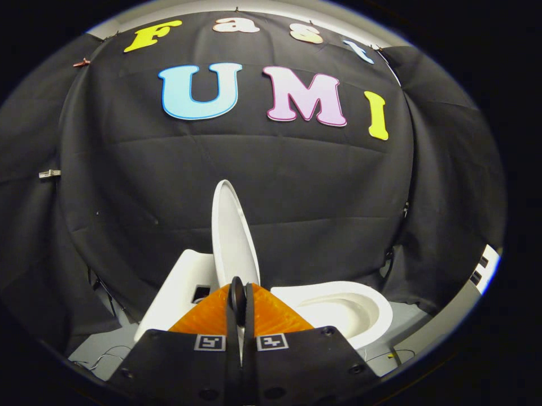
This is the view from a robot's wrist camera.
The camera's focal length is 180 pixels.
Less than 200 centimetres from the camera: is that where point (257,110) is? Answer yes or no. yes
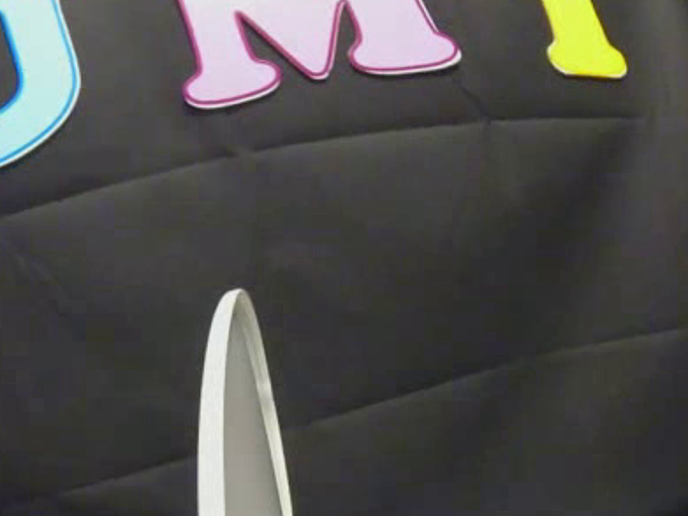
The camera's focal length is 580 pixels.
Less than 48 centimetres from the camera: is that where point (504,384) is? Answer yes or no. no
